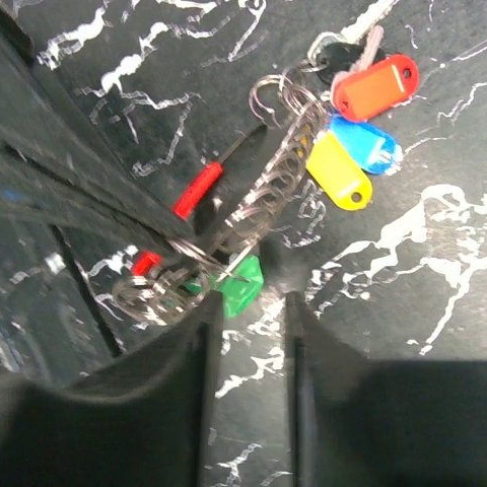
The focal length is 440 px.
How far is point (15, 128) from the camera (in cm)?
9.8
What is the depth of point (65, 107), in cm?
14.1
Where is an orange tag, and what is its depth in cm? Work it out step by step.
Pixel: (379, 86)
Opposite edges: (367, 70), (387, 109)
Span in pixels = √((387 - 367)² + (109 - 70)²) = 44 px
True span ≈ 2.2 cm
Depth = focal length × true span / span in pixels = 440 × 2.2 / 44 = 22.0 cm
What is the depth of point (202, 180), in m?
0.241
